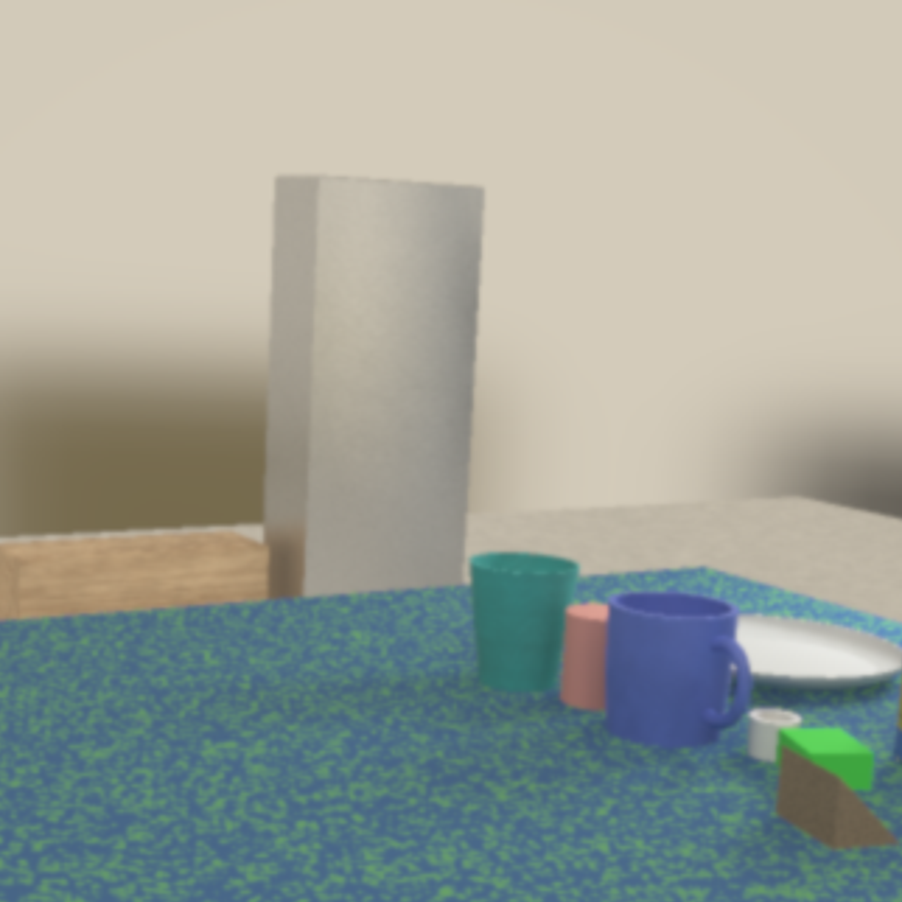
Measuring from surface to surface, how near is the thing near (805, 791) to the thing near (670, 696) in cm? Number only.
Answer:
9.5
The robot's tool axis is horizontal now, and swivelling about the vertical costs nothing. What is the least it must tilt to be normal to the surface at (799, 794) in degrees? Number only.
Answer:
0
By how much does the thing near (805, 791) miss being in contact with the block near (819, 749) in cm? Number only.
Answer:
3.4
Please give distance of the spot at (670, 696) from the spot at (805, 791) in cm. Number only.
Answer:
16.1
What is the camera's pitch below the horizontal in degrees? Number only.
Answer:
7
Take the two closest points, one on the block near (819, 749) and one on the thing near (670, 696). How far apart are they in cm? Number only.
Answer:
2.4
